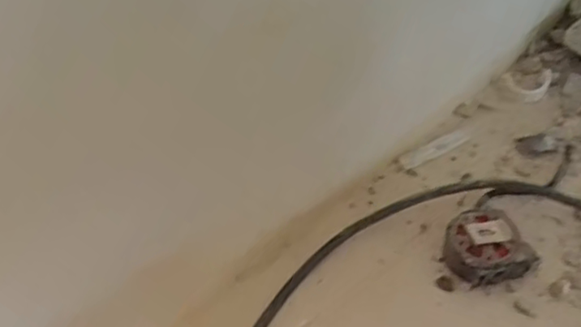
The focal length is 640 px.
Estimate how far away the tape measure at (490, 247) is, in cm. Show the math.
Edge pixels: (442, 256), (539, 256)
Physical span: about 8.5 cm
Apparent span = 539 - 442 = 97 px
Distance = focal length * physical span / apparent span = 640 * 8.5 / 97 = 56.1 cm
